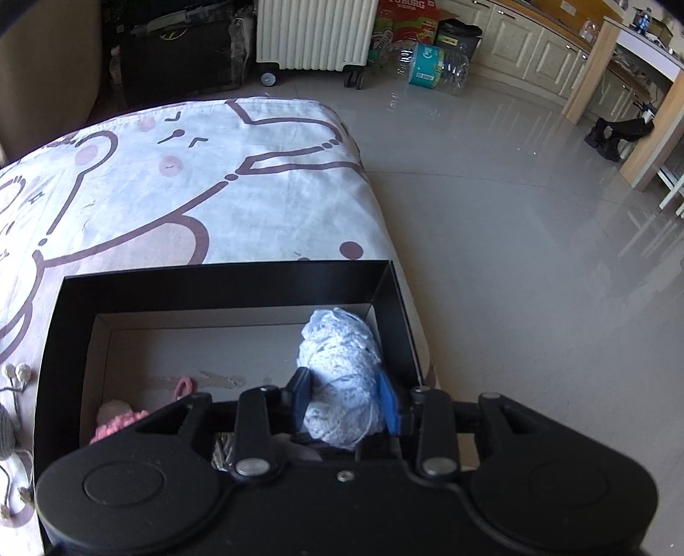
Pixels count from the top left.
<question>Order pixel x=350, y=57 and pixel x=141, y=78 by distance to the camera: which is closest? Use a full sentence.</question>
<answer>Comparing pixel x=350, y=57 with pixel x=141, y=78, the nearer to the camera is pixel x=141, y=78.</answer>
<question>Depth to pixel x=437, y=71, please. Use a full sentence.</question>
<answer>The estimated depth of pixel x=437, y=71 from the camera is 0.86 metres.</answer>
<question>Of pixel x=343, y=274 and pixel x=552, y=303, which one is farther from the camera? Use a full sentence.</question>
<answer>Between pixel x=552, y=303 and pixel x=343, y=274, the greater distance from the camera belongs to pixel x=552, y=303.</answer>
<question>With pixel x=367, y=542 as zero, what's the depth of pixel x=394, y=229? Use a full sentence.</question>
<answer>How much farther pixel x=394, y=229 is than pixel x=367, y=542 from the camera: 0.48 metres.</answer>
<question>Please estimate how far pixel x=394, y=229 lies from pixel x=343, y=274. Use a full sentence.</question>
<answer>A string stretched from pixel x=394, y=229 to pixel x=343, y=274 would measure 0.37 metres.</answer>
